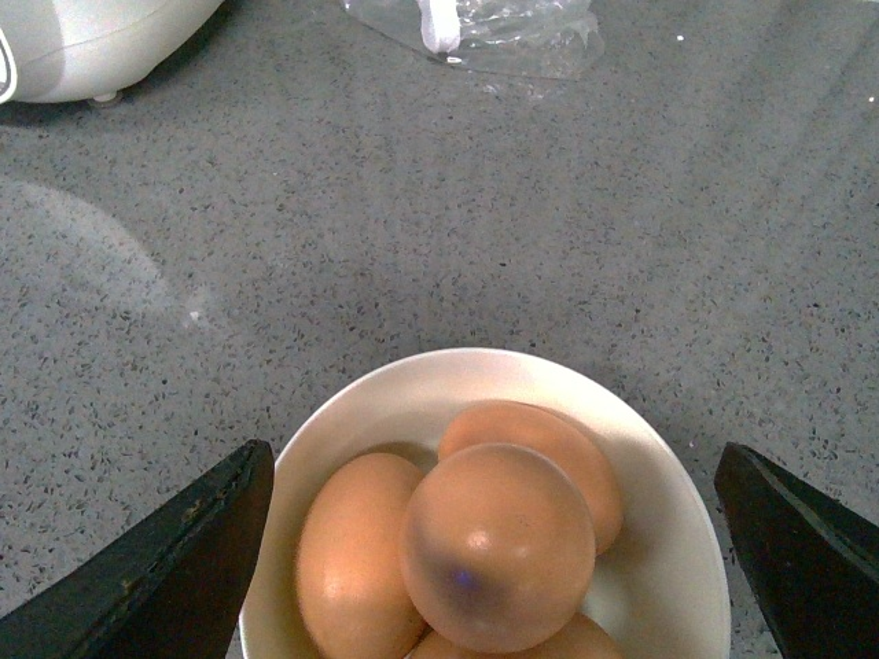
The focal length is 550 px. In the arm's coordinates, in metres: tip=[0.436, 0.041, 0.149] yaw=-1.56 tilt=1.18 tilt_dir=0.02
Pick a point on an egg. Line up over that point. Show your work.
Egg: pixel (499, 536)
Going straight down, the gripper lands at: (480, 476)
Error right in the picture ~ 0.003 m
Error up in the picture ~ -0.011 m
Picture right, in the arm's axes = (cos(yaw), sin(yaw)) = (cos(-1.56), sin(-1.56)) = (0.011, -1.000)
Picture up, in the arm's axes = (-sin(yaw), cos(yaw)) = (1.000, 0.011)
Move = error right * picture right + error up * picture up = 0.003 * (0.011, -1.000) + (-0.011) * (1.000, 0.011) = (-0.011, -0.003) m
Goal = tip + move = (0.436, 0.041) + (-0.011, -0.003) = (0.425, 0.038) m
Length of the move = sqrt((-0.011)**2 + (-0.003)**2) = 0.011 m
Lined up before moving (within 0.02 m)? 0.011 < 0.02, so yes
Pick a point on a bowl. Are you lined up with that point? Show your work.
Bowl: pixel (657, 596)
Going straight down, the gripper lands at: (480, 476)
Error right in the picture ~ 0.051 m
Error up in the picture ~ -0.009 m
Picture right, in the arm's axes = (cos(yaw), sin(yaw)) = (cos(-1.56), sin(-1.56)) = (0.011, -1.000)
Picture up, in the arm's axes = (-sin(yaw), cos(yaw)) = (1.000, 0.011)
Move = error right * picture right + error up * picture up = 0.051 * (0.011, -1.000) + (-0.009) * (1.000, 0.011) = (-0.008, -0.051) m
Goal = tip + move = (0.436, 0.041) + (-0.008, -0.051) = (0.428, -0.010) m
Length of the move = sqrt((-0.008)**2 + (-0.051)**2) = 0.052 m
Lined up (within 0.02 m)? 0.052 >= 0.02, so no
